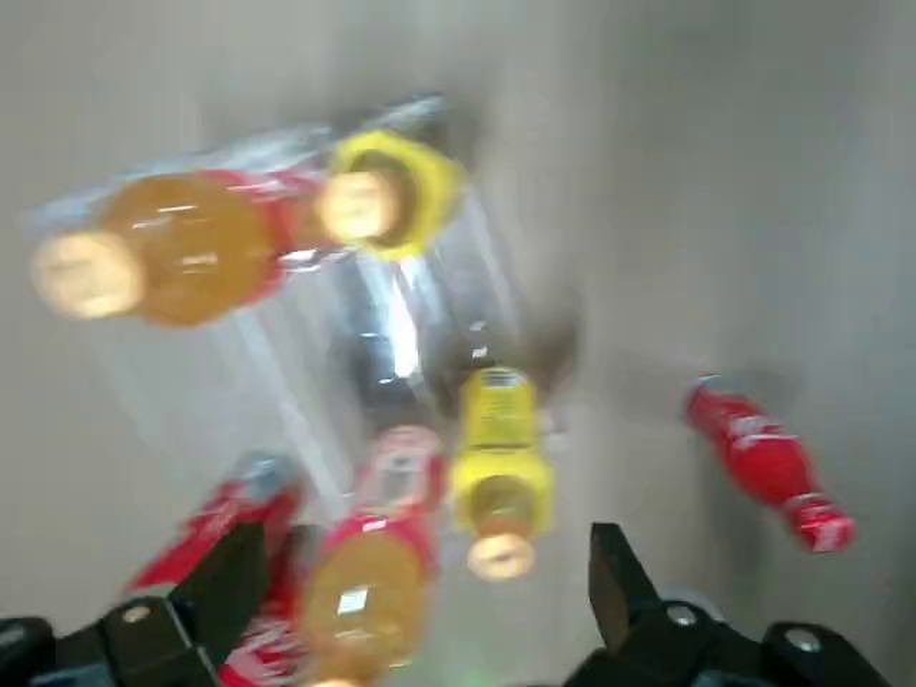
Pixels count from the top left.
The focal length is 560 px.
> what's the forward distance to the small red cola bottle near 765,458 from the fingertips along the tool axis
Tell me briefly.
The small red cola bottle near 765,458: 213 millimetres.
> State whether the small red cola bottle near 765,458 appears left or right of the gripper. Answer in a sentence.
The answer is right.
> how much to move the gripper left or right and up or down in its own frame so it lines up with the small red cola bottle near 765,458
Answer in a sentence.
Move the gripper 209 millimetres right and 48 millimetres down.
